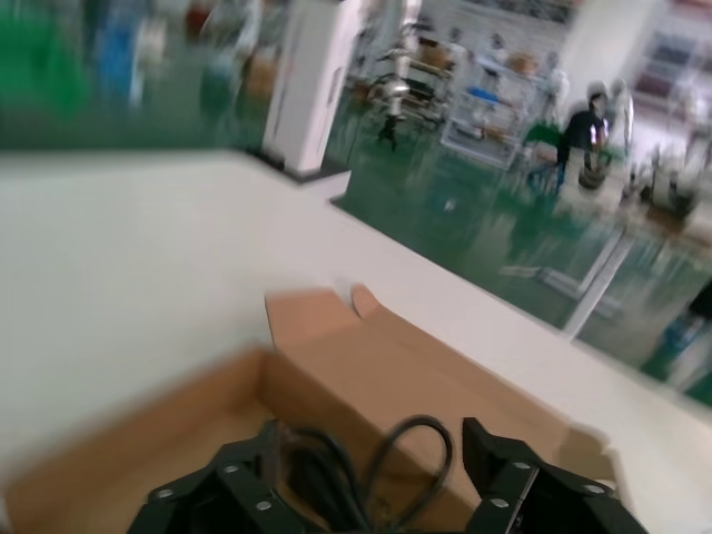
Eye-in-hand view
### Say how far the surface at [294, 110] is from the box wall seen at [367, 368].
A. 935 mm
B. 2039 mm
B

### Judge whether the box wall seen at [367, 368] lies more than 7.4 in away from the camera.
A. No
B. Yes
B

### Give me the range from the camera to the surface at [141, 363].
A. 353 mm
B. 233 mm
A

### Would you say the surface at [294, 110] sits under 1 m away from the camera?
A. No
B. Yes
A

